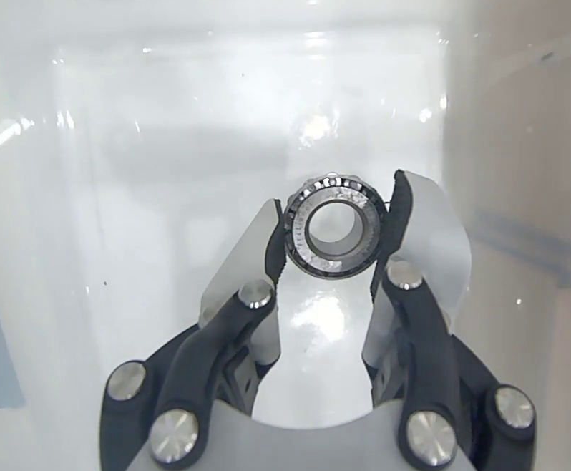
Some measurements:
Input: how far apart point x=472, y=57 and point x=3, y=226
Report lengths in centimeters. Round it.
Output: About 21 centimeters, straight-line.
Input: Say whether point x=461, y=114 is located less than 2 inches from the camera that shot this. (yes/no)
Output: no
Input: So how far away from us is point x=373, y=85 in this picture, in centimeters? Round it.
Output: 14 centimeters or so.
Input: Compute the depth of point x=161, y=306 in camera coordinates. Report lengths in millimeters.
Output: That's 170 millimeters.
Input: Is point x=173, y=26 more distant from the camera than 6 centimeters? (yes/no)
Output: yes
